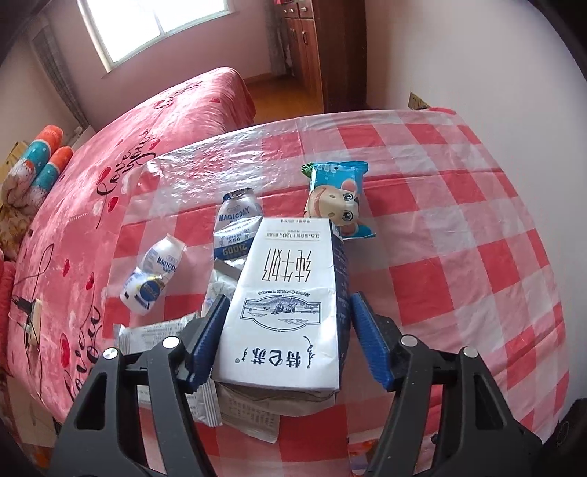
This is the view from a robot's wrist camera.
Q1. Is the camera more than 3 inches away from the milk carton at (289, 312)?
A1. yes

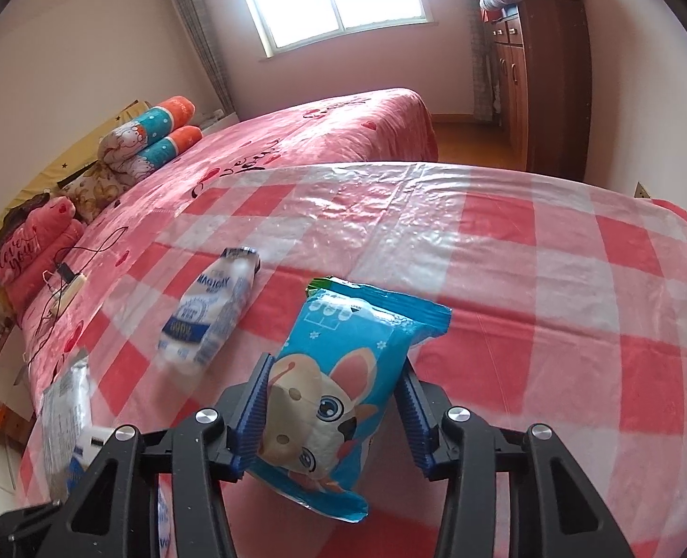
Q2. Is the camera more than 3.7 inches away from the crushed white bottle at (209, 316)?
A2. yes

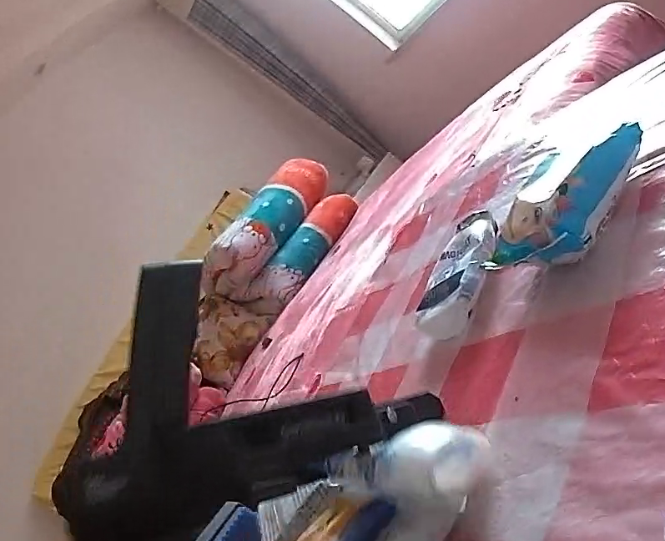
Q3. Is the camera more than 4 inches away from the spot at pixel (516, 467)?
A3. yes

